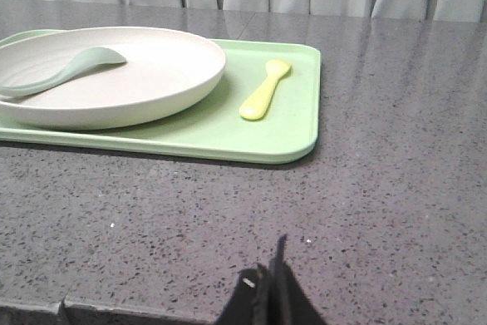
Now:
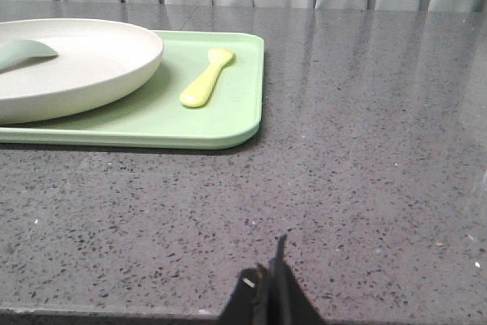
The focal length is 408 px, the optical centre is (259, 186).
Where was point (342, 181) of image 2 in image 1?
[396, 204]
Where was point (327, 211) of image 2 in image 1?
[380, 234]
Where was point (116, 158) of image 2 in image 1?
[181, 167]
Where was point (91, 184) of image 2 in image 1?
[160, 192]
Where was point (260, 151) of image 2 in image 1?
[315, 168]
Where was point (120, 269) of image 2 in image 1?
[187, 277]
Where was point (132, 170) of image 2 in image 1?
[196, 181]
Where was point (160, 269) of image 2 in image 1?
[223, 280]
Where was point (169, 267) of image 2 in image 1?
[231, 278]
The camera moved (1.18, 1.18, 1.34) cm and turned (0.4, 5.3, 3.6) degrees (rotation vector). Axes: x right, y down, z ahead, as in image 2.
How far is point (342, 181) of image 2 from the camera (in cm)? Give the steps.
Match in image 1: (396, 204)
Lens distortion: small
Corrected for the turn = (396, 204) rotated by (-0.4, -5.3, -3.6) degrees = (356, 199)
Shift in y = 199 − 181 = 18 px
Pixels from centre = 199 − 186 = 13 px
Depth = (focal length × move down − pixels from centre × move ahead) ÷ shift = (408 × 1.18 − 13 × 1.34) ÷ 18 = (481.44 − 17.42) ÷ 18 = 464.02 ÷ 18 = 25.8 cm
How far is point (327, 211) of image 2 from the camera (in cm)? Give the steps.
Match in image 1: (380, 234)
Lens distortion: small
Corrected for the turn = (380, 234) rotated by (-0.4, -5.3, -3.6) degrees = (343, 229)
Shift in y = 229 − 211 = 18 px
Pixels from centre = 229 − 186 = 43 px
Depth = (focal length × move down − pixels from centre × move ahead) ÷ shift = (408 × 1.18 − 43 × 1.34) ÷ 18 = (481.44 − 57.62) ÷ 18 = 423.82 ÷ 18 = 23.5 cm
